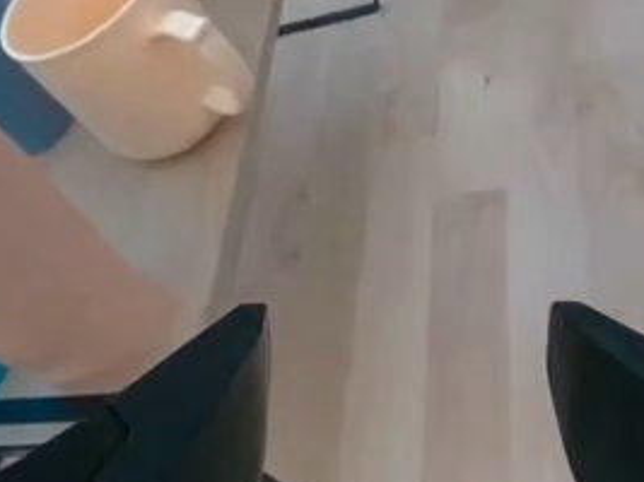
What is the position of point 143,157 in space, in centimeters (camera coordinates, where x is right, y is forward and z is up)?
(-9.2, 40.4, 4.3)

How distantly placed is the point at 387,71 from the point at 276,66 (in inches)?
4.25

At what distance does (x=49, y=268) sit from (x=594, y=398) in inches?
8.97

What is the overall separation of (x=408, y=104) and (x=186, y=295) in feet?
0.898

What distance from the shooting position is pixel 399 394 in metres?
0.449

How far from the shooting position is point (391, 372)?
0.458 meters

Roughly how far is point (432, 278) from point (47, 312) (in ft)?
0.841

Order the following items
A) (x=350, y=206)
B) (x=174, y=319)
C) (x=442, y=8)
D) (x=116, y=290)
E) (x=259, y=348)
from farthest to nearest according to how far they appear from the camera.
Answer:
1. (x=442, y=8)
2. (x=350, y=206)
3. (x=174, y=319)
4. (x=116, y=290)
5. (x=259, y=348)

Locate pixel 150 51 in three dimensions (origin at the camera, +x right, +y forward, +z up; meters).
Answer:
(-0.076, 0.347, 0.085)

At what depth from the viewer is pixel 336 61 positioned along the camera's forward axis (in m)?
0.622

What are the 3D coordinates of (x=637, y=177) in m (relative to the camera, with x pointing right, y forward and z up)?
(0.187, 0.456, 0.038)

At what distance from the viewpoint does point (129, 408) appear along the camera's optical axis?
0.075 meters

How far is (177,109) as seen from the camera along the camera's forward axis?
376 mm

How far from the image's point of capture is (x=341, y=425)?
454 mm

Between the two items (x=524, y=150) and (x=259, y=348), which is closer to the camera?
(x=259, y=348)

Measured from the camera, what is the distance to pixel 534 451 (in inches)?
15.76

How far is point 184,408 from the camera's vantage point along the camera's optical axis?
0.075 meters

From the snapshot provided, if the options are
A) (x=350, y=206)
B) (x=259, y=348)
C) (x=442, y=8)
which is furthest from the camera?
(x=442, y=8)

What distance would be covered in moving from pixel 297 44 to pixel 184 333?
1.231 ft

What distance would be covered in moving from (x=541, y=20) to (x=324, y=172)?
191 millimetres

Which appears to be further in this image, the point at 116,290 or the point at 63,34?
the point at 63,34

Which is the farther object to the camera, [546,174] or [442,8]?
[442,8]

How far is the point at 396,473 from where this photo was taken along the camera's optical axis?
42.5 cm
